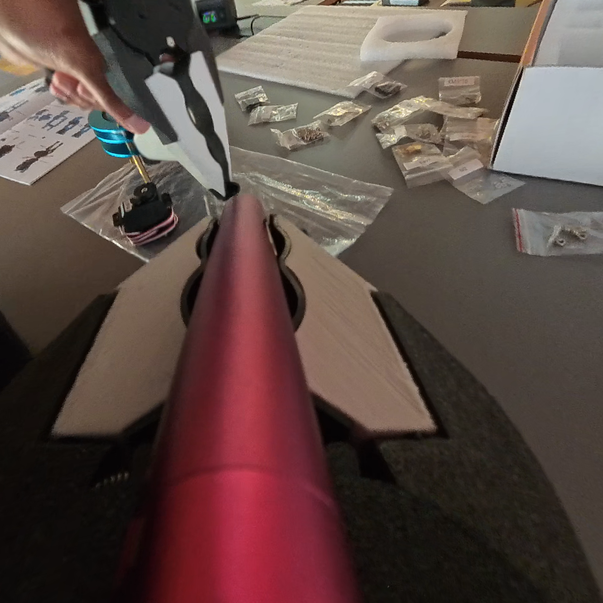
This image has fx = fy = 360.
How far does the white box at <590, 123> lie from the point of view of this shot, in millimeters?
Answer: 272 mm
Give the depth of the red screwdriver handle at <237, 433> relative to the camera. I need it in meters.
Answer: 0.054 m
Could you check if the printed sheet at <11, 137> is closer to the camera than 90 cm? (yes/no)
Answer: Yes
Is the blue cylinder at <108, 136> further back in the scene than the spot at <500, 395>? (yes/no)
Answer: Yes
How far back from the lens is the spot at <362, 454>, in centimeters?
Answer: 7.0 cm
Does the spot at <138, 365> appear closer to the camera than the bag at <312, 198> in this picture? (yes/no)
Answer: Yes
